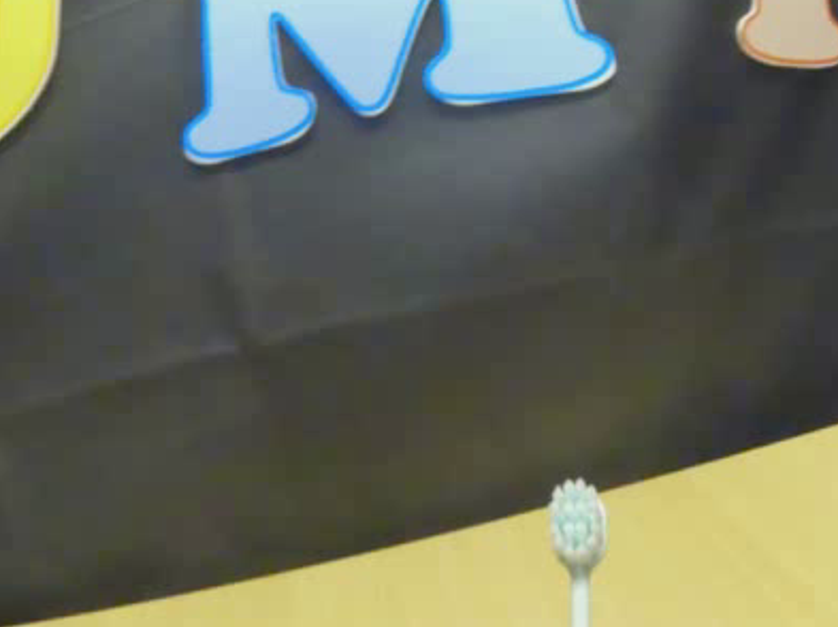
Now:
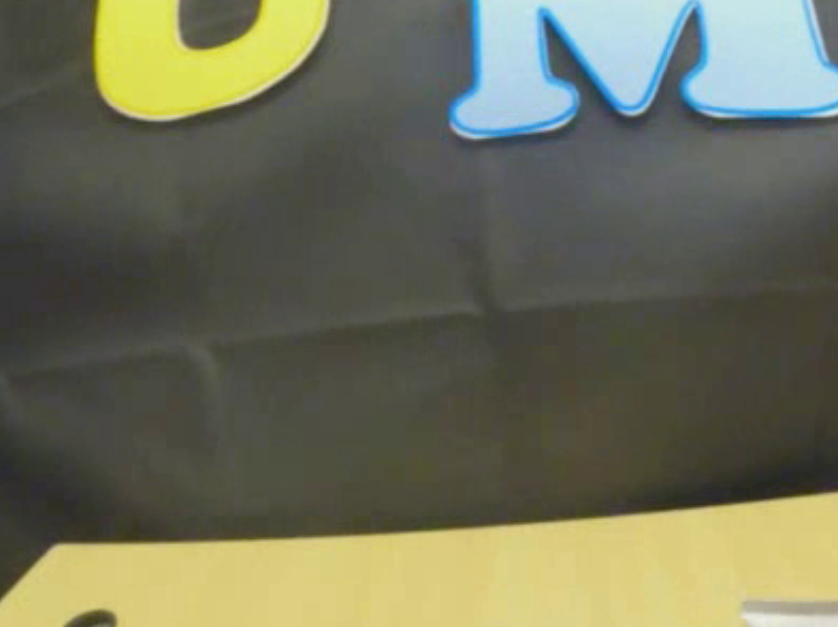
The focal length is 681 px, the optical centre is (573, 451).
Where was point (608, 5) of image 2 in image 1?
[344, 0]
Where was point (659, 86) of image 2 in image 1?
[400, 80]
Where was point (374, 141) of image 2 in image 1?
[111, 180]
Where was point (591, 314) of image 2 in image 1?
[353, 331]
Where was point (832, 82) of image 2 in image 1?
[589, 51]
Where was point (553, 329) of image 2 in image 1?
[316, 352]
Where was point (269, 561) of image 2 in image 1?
out of view
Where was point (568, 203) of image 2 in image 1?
[313, 217]
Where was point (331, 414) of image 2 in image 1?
[113, 473]
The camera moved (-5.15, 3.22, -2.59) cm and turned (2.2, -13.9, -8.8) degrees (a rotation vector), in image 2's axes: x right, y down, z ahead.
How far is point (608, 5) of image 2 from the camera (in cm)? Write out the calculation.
Same point in image 1: (344, 0)
Lens distortion: too large to triangulate
Estimated depth ~ 52.8 cm
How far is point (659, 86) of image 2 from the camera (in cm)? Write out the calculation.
Same point in image 1: (400, 80)
Lens distortion: too large to triangulate
Estimated depth ~ 56.9 cm
